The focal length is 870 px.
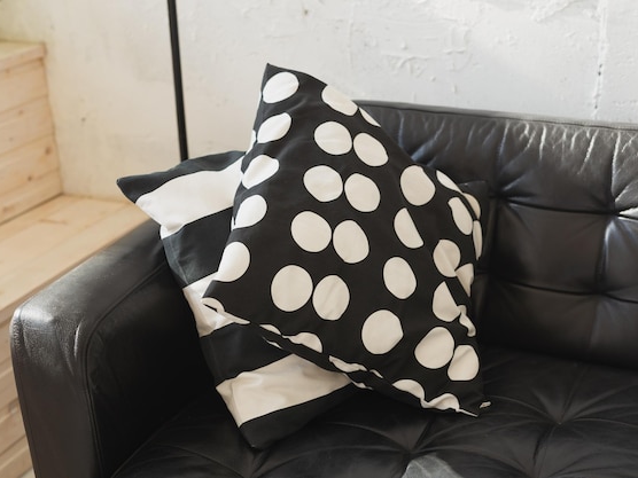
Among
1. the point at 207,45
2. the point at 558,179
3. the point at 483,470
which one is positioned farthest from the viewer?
the point at 207,45

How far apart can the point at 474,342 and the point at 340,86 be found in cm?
74

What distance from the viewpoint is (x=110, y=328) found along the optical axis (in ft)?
4.27

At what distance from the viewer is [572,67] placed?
1.74 metres

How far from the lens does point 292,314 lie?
126 centimetres

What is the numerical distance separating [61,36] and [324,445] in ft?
4.37

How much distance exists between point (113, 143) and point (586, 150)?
3.98ft

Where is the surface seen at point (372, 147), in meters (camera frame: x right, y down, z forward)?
(0.09, -0.15, 1.44)

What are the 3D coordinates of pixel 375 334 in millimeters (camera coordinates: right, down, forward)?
(85, 143, 1315)

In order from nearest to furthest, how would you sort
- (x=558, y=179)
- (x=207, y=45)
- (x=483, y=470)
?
(x=483, y=470) < (x=558, y=179) < (x=207, y=45)

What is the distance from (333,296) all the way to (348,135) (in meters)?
0.29

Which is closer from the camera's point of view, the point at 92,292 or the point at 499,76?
the point at 92,292

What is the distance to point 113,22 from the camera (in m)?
2.08

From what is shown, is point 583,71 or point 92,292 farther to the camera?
point 583,71

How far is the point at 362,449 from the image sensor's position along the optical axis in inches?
51.1

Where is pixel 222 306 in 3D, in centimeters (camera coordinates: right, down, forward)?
(-14, 9, 122)

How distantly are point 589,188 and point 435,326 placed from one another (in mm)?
399

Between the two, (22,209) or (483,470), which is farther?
(22,209)

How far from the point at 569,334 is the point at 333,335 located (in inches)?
19.6

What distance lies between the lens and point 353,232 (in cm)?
134

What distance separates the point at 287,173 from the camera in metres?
1.36

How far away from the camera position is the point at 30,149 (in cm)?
221

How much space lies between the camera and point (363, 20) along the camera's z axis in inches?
73.3
